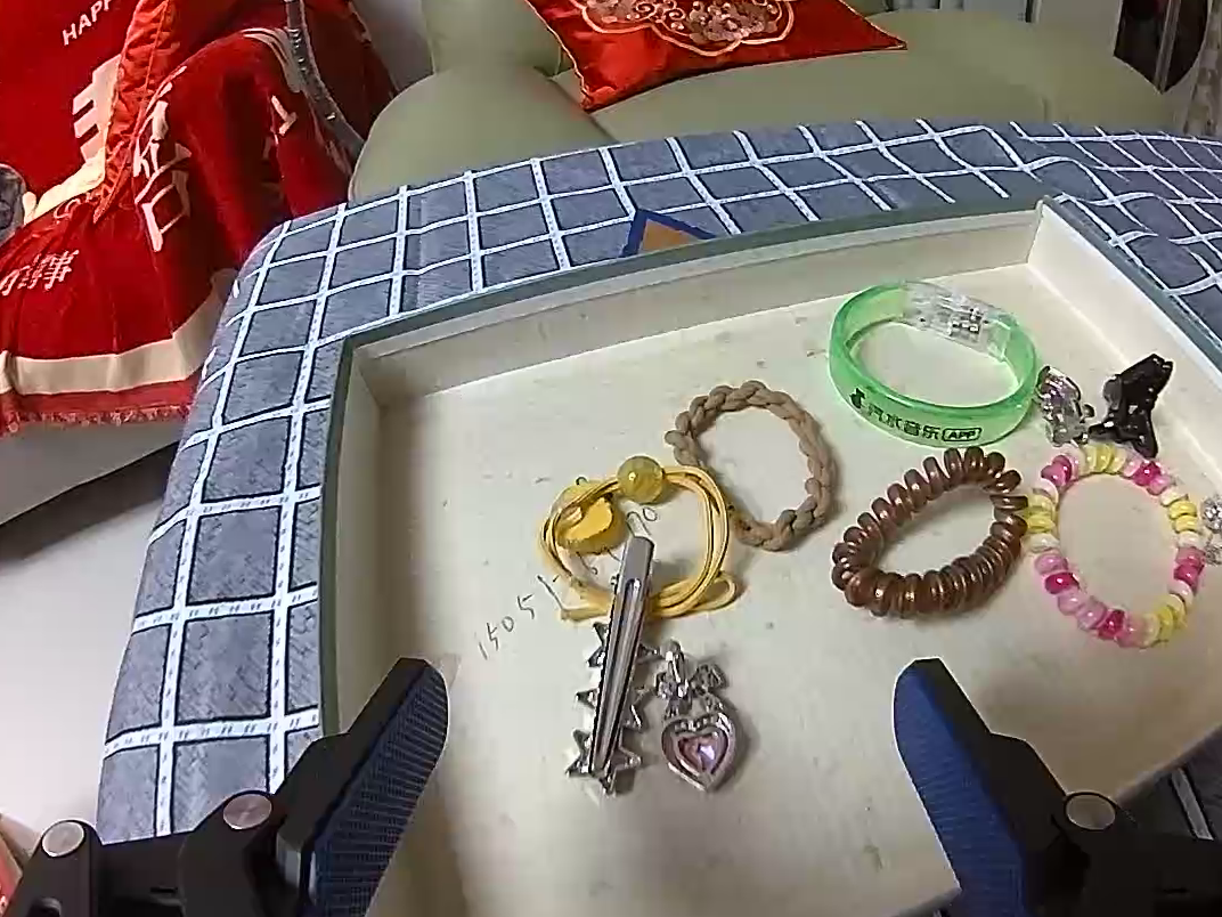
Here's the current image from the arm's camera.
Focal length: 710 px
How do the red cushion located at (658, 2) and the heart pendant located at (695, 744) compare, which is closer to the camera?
The heart pendant
